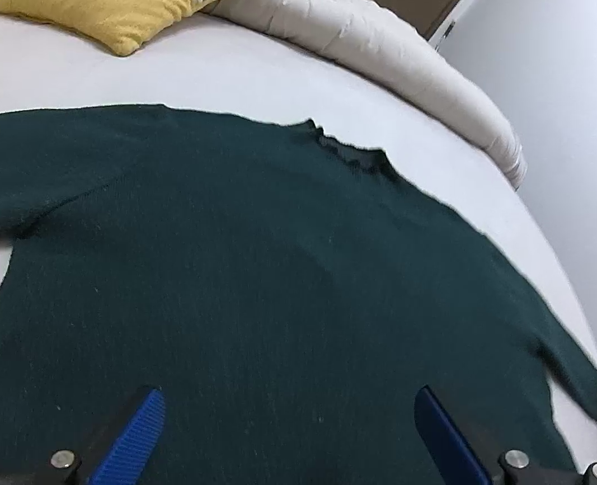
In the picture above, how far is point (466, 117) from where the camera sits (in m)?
0.714

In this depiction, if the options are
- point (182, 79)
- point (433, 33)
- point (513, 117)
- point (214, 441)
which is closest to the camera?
point (214, 441)

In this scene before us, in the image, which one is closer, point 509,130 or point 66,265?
point 66,265

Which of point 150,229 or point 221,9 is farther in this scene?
point 221,9

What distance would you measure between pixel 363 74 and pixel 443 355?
64.8 centimetres

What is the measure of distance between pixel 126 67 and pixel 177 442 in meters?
0.373

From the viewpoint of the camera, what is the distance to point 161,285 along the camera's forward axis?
0.521ft

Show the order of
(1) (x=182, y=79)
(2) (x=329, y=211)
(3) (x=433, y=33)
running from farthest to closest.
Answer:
(3) (x=433, y=33) > (1) (x=182, y=79) > (2) (x=329, y=211)

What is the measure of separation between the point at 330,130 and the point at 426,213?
153 millimetres

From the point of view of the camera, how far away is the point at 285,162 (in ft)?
0.934

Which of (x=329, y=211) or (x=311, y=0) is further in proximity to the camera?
(x=311, y=0)

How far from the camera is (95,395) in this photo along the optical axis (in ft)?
0.362

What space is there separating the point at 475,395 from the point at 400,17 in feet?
8.794

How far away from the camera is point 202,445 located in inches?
4.65

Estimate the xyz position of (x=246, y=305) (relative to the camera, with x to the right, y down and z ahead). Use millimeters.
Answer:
(-27, 32, 175)

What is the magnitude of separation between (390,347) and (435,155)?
43.6 cm

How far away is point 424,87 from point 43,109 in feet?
2.329

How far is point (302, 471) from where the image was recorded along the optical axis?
0.129 meters

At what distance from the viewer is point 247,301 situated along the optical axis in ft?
0.582

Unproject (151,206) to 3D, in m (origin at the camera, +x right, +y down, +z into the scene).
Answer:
(-0.085, -0.023, 0.187)

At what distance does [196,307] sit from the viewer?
16.0cm

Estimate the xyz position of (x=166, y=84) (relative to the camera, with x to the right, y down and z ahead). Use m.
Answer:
(-0.137, -0.173, 0.319)

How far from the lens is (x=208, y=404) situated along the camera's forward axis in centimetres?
13.2
